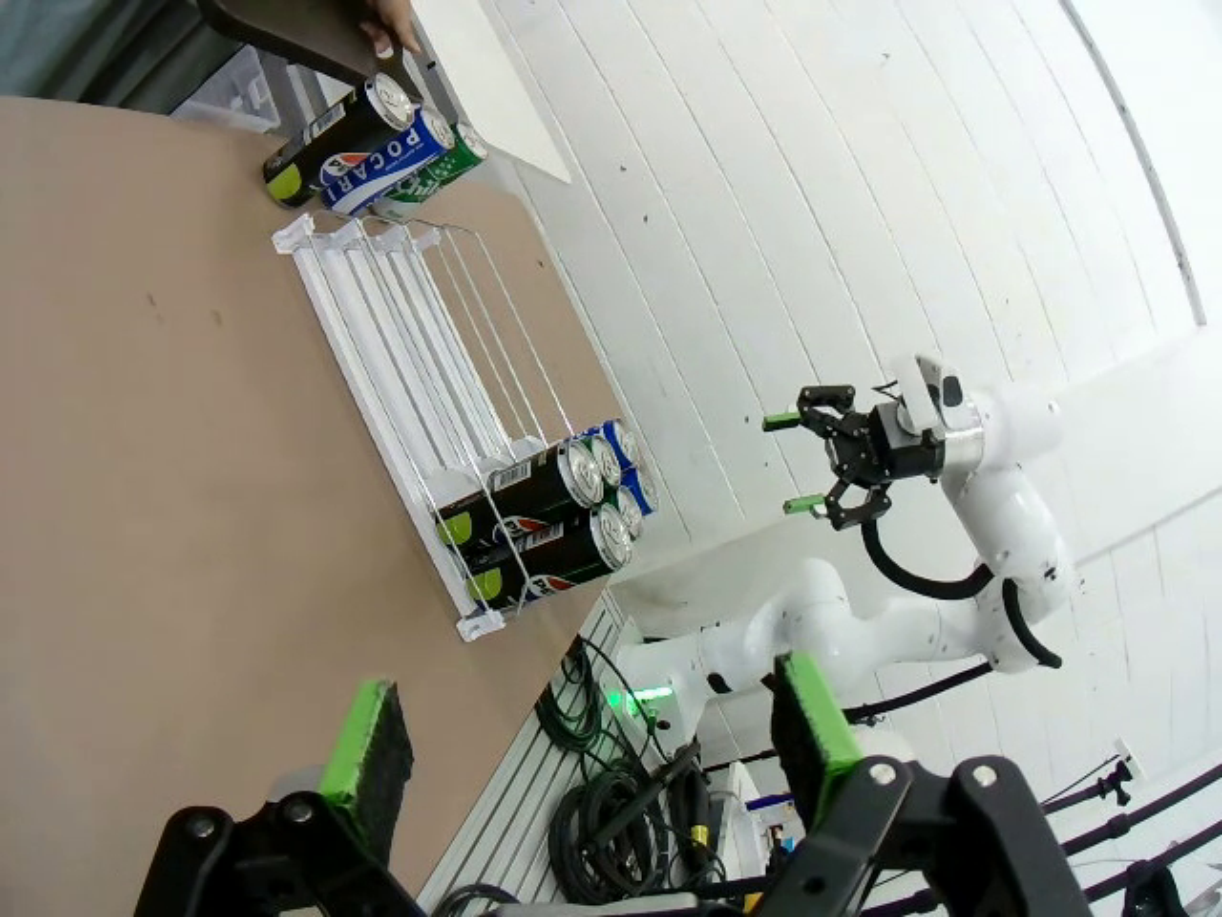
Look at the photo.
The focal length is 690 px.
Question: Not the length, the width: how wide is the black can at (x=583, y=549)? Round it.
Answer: ~5 centimeters

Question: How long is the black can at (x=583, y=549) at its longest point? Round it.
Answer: ~14 centimeters

